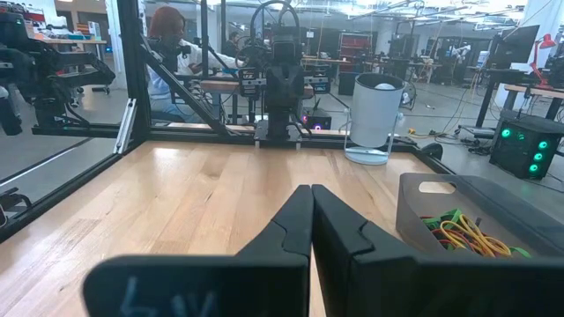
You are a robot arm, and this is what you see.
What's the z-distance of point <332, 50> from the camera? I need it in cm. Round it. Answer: 391 cm
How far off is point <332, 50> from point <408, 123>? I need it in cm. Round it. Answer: 145 cm
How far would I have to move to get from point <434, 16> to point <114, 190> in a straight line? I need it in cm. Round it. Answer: 449 cm
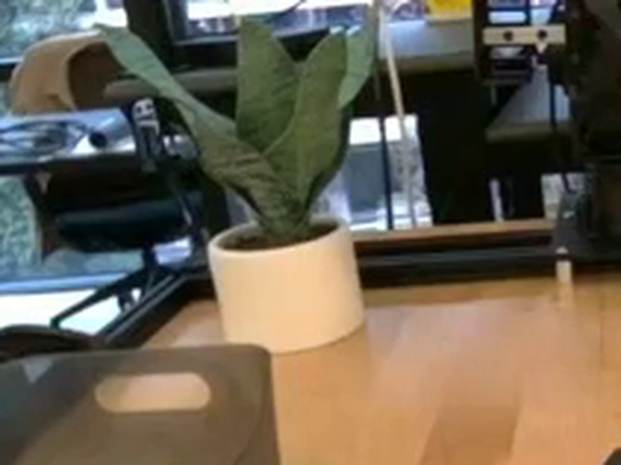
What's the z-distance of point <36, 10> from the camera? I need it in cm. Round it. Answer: 351 cm
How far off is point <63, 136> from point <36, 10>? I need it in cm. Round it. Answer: 127 cm
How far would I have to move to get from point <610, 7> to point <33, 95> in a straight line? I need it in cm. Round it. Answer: 200 cm
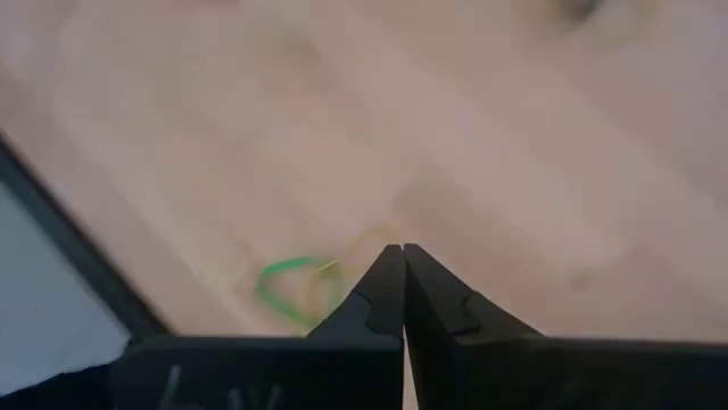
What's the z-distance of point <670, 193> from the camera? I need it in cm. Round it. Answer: 23 cm
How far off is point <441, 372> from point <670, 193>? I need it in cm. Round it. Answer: 25 cm
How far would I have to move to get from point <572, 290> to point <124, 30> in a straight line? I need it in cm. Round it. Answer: 39 cm
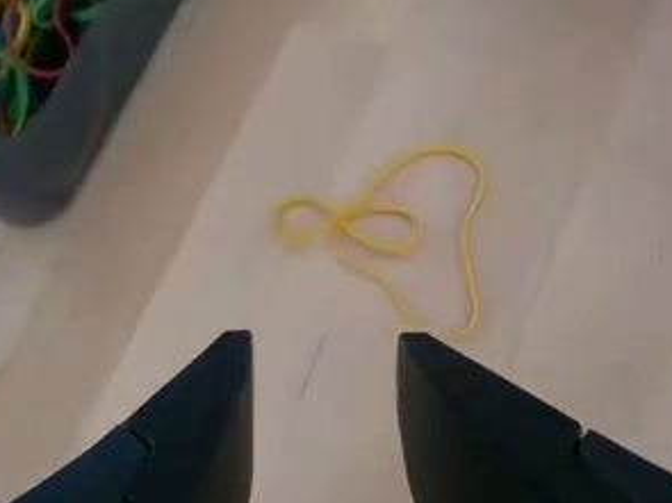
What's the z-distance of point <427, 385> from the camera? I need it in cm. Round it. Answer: 9 cm
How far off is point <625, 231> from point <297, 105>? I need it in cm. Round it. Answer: 14 cm
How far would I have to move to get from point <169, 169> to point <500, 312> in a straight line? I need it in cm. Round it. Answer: 15 cm
